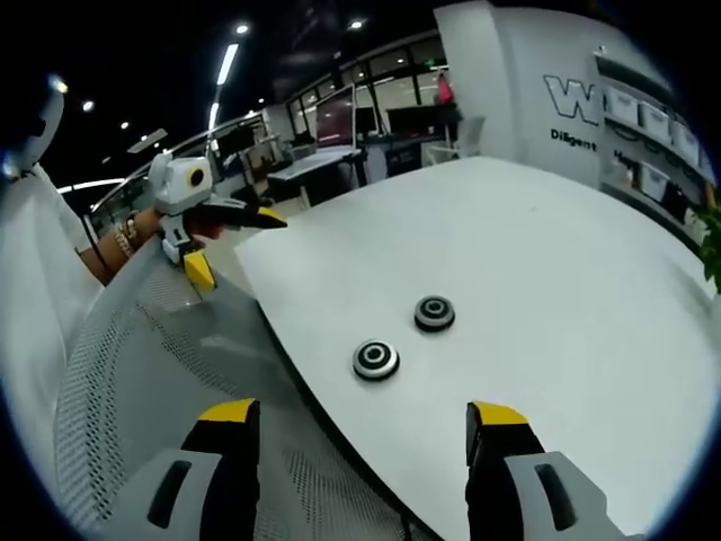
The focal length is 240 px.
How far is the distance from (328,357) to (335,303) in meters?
0.084

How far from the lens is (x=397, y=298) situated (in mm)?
297

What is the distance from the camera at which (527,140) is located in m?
1.461

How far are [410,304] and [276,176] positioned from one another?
0.677 metres

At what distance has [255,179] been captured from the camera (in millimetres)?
3526

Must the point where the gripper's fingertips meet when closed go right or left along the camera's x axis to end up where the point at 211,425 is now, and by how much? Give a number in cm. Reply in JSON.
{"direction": "left", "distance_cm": 6.3}

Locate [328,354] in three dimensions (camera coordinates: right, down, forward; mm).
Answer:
(-38, 74, 247)

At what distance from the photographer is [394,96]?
290.3 centimetres

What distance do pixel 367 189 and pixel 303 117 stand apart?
197.42 inches

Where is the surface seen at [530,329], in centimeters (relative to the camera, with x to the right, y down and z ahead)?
(18.7, 4.9, 21.8)

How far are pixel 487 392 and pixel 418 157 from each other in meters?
2.371

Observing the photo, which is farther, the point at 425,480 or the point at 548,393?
the point at 548,393

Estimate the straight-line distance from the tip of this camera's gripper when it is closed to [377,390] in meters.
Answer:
0.088

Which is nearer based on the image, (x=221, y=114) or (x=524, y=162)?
(x=524, y=162)

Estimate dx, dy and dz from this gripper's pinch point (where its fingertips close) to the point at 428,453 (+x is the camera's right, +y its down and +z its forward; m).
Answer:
(0.047, 0.072, 0.025)

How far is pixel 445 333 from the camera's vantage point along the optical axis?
0.242 m

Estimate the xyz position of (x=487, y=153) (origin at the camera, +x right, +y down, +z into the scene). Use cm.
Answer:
(112.4, -120.3, 171.9)

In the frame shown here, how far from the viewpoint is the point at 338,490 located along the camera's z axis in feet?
0.450

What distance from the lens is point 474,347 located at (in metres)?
0.220

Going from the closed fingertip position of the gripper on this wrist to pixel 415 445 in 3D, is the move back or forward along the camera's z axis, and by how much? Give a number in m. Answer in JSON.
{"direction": "forward", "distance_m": 0.033}

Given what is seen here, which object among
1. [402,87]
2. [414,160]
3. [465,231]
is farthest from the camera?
[402,87]

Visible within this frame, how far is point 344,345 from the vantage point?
0.831 feet

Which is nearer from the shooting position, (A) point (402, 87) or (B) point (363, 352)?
(B) point (363, 352)

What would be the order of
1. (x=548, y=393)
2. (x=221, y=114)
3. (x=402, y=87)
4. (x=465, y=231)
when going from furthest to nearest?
(x=221, y=114)
(x=402, y=87)
(x=465, y=231)
(x=548, y=393)

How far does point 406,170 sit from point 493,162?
140.3 cm

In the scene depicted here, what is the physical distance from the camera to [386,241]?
41.1 cm

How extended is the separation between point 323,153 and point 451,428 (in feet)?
3.078
